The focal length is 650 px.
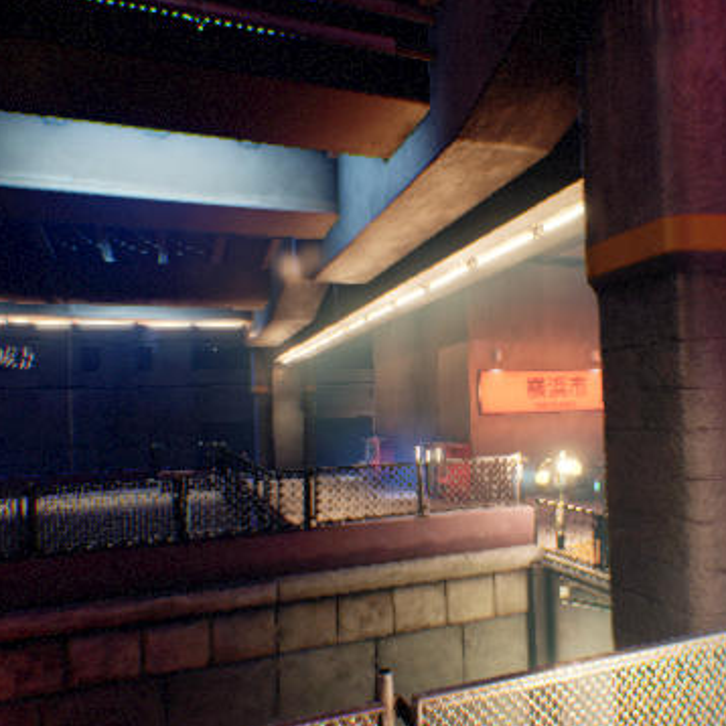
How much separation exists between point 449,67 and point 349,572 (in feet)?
31.2

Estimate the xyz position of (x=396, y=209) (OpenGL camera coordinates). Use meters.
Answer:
(0.64, 2.66, -11.45)

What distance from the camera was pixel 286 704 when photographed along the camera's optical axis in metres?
12.9

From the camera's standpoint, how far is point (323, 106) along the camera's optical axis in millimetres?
9495

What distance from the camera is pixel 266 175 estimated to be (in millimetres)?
14232

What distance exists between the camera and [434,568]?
13.8m

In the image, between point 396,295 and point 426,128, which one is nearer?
point 426,128

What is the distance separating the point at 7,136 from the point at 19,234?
993 cm

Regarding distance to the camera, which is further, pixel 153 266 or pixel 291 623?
pixel 153 266

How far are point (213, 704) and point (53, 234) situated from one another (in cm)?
1587

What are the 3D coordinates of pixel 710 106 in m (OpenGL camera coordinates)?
(3.09, 2.27, -5.47)

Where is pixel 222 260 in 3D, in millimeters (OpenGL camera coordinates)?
(-4883, 3625, -24283)

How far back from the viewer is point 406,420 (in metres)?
30.1

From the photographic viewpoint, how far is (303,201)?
567 inches

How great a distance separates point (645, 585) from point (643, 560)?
228 mm

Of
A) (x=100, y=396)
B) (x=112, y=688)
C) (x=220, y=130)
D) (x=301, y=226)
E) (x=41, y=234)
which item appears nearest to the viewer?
(x=220, y=130)

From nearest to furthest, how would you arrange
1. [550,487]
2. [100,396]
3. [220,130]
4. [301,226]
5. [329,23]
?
[329,23] < [220,130] < [301,226] < [550,487] < [100,396]

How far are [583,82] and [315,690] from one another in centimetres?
1198

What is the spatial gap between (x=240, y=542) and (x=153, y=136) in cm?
820

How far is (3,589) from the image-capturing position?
1207 centimetres

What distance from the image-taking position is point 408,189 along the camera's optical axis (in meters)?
10.4

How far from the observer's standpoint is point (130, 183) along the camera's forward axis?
44.3ft

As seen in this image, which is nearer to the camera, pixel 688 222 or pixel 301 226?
pixel 688 222
